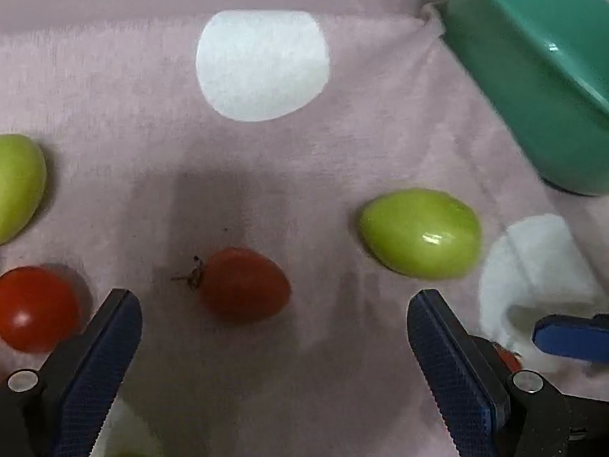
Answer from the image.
Question: Does a 73 mm opening suffice to grasp the green fruit at (x=422, y=234) across its width? Return a boolean.
Answer: true

Question: For this image, determine the depth of the green fruit at (x=422, y=234). Reply in plain English.
Answer: It's about 152 mm away.

